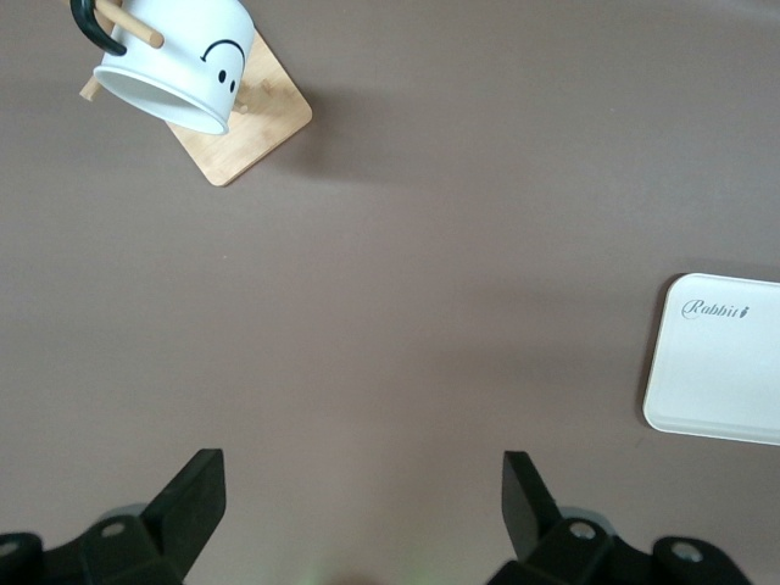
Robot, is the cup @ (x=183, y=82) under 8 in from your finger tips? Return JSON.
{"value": false}

